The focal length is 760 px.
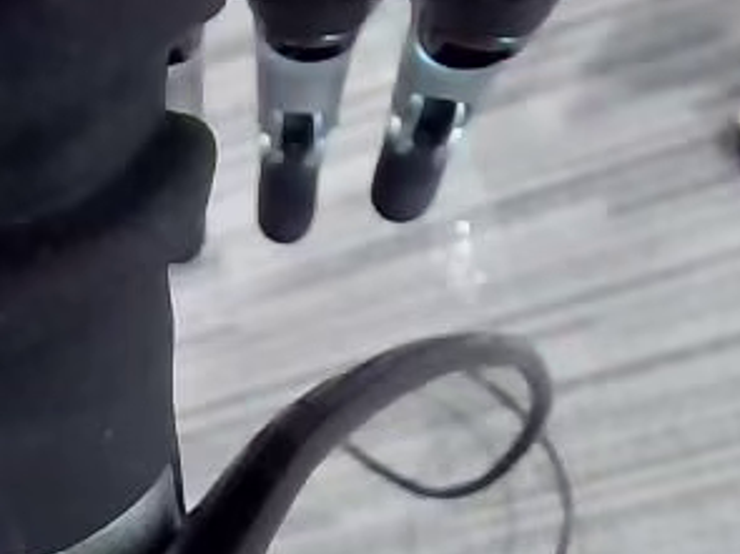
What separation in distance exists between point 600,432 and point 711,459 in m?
0.079

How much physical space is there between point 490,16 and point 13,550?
0.095m

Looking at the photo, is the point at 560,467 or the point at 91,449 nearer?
the point at 91,449

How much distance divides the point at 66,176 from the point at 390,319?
604 mm

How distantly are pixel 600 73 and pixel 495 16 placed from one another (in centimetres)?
64.4

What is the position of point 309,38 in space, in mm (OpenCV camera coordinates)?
(-10, -37, 124)

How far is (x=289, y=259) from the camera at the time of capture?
27.04 inches

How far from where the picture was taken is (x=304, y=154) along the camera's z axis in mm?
173

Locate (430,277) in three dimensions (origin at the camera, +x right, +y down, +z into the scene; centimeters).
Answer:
(5.0, 0.2, 66.6)

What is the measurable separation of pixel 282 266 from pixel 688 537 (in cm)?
38.8

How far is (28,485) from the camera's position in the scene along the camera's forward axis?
7.6 cm

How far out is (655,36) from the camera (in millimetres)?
728

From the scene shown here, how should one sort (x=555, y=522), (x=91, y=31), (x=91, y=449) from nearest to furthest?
(x=91, y=31), (x=91, y=449), (x=555, y=522)

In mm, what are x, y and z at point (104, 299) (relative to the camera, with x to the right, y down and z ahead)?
(-23, 2, 63)

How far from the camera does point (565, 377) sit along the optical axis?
62.5 cm

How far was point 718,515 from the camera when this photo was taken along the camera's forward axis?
0.581 metres

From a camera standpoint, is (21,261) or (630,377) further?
(630,377)

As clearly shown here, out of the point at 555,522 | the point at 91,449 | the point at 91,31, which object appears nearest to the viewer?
the point at 91,31

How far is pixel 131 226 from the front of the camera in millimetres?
61

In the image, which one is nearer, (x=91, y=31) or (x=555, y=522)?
(x=91, y=31)

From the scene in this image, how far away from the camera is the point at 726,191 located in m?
0.670

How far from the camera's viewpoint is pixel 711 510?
22.94 inches

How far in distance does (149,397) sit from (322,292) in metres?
0.591
